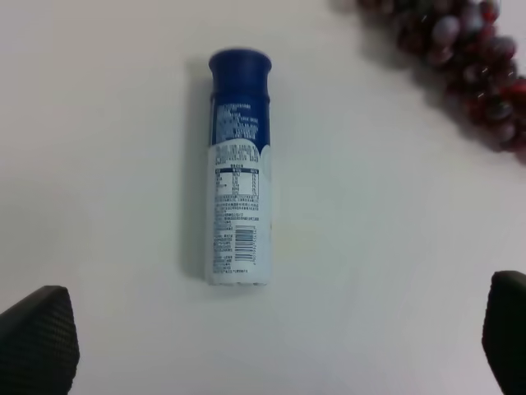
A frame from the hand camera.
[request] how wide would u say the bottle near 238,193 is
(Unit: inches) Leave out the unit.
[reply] 1.8
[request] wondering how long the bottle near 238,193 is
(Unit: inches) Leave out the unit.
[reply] 6.6
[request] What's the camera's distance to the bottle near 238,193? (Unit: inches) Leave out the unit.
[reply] 13.9
